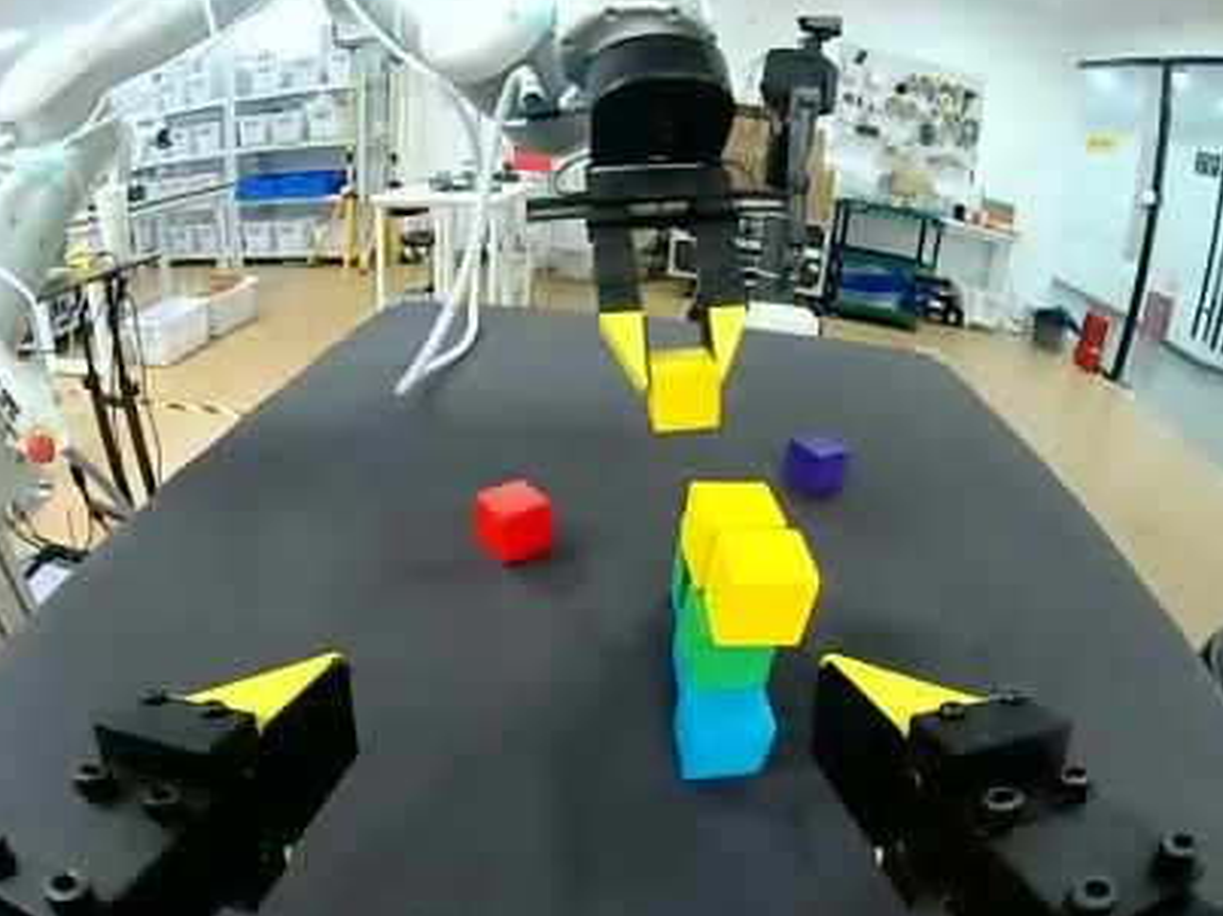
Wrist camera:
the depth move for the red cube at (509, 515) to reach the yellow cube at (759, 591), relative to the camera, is closer
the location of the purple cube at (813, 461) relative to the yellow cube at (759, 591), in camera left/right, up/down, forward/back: 9 cm to the right, 3 cm up and 21 cm forward
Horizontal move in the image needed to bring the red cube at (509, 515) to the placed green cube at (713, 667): right.
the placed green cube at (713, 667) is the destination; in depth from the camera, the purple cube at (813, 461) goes closer
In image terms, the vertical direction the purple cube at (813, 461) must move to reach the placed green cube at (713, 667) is down.
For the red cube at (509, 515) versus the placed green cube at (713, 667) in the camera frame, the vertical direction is up.
